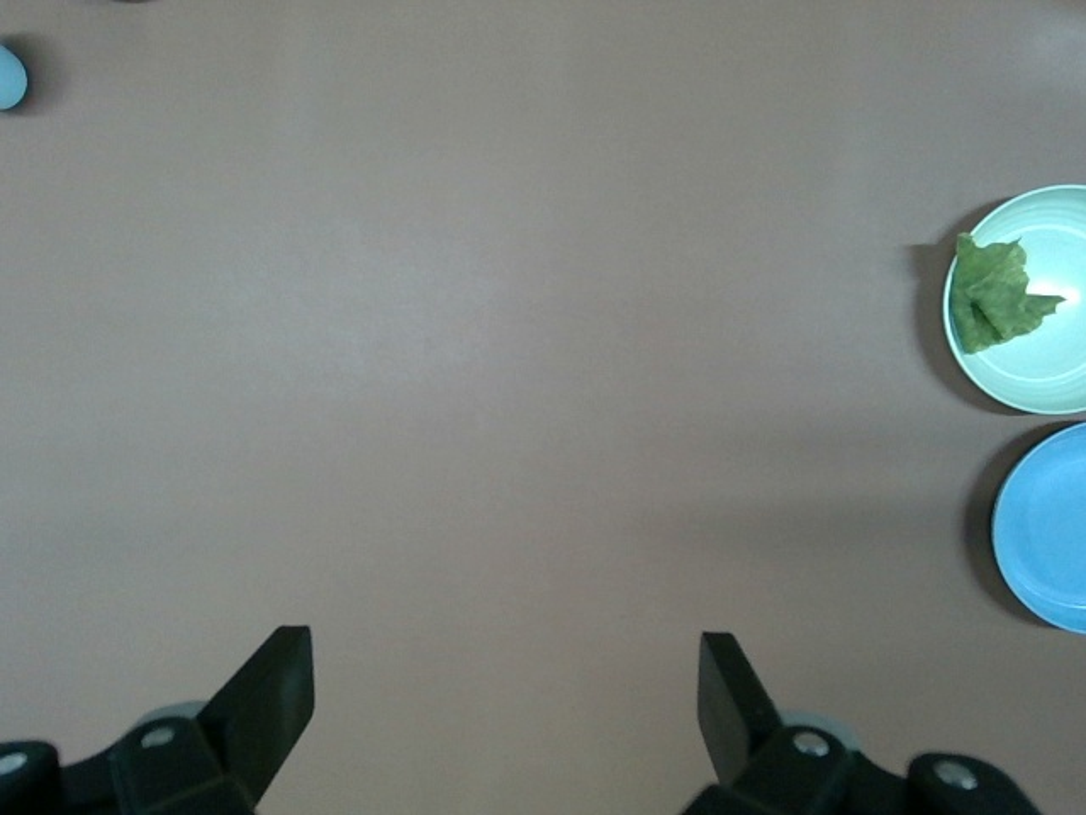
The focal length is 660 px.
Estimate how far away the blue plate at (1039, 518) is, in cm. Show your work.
Actual size: about 16.1 cm
Edge pixels: (1039, 444), (1039, 615)
Apparent size = 615 - 444 = 171 px
Depth = focal length * actual size / apparent size = 660 * 16.1 / 171 = 62.1 cm
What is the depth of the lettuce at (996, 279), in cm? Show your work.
Actual size: about 8.4 cm
Edge pixels: (985, 246), (1017, 336)
Apparent size = sqrt((1017 - 985)^2 + (336 - 246)^2) = 96 px
Depth = focal length * actual size / apparent size = 660 * 8.4 / 96 = 57.8 cm
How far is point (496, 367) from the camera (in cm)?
62.8
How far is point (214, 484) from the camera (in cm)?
65.1
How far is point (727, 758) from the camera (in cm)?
12.4
